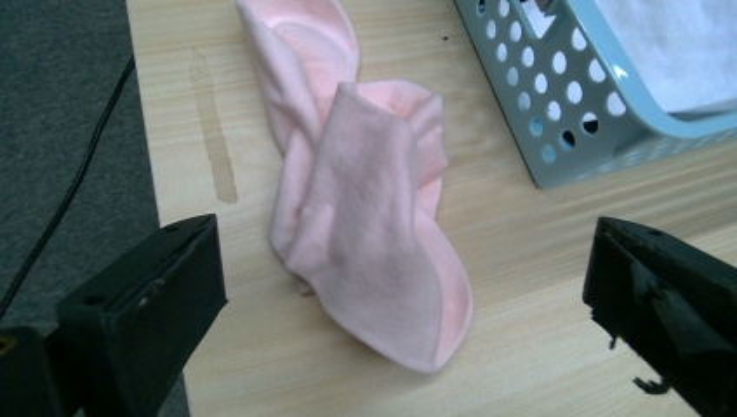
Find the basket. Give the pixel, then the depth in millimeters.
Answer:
(557,122), 173 millimeters

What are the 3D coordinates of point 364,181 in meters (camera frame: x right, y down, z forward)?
(-0.002, -0.012, 0.162)

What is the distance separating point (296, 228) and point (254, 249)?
0.022 meters

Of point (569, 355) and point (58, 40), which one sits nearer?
point (569, 355)

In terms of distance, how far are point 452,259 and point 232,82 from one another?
148 mm

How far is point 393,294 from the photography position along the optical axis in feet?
0.529

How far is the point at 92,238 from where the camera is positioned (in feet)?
2.522

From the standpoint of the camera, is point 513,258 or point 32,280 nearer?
point 513,258

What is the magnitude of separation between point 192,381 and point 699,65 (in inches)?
11.88

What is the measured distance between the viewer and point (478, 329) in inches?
7.16

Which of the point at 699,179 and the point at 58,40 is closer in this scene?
the point at 699,179

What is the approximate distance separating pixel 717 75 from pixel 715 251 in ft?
0.316

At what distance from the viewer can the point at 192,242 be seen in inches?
3.07

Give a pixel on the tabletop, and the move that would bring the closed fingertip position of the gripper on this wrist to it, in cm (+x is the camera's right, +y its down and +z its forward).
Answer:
[537, 287], offset (7.6, 3.3, 7.8)

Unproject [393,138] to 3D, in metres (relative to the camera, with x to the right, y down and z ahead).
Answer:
(0.010, -0.029, 0.157)

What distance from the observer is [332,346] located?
0.171 metres

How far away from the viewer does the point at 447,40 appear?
22.6 centimetres

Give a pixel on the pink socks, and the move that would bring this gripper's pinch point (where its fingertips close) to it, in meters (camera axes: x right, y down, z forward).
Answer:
(369,216), offset (-0.009, -0.004, 0.046)

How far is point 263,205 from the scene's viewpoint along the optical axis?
0.185 meters

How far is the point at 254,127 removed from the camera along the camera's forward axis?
195mm
